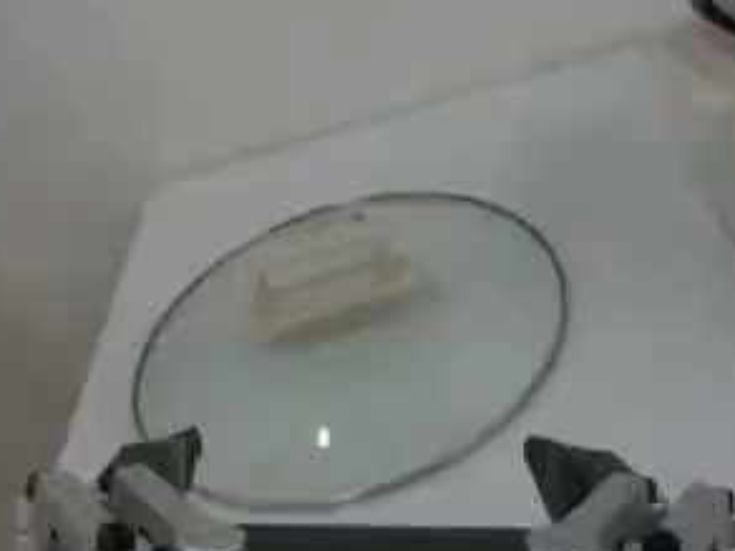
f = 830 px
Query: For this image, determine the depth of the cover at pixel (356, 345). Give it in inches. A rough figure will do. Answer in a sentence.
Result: The cover at pixel (356, 345) appears at a camera distance of 20 inches.
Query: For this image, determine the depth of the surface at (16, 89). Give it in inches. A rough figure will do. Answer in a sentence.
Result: The surface at (16, 89) appears at a camera distance of 29 inches.
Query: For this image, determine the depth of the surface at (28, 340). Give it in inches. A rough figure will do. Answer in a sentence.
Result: The surface at (28, 340) appears at a camera distance of 36 inches.
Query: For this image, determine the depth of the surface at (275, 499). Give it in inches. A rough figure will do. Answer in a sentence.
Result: The surface at (275, 499) appears at a camera distance of 17 inches.
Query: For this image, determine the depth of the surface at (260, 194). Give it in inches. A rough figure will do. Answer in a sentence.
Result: The surface at (260, 194) appears at a camera distance of 28 inches.
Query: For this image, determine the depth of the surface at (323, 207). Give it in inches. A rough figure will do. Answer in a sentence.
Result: The surface at (323, 207) appears at a camera distance of 26 inches.
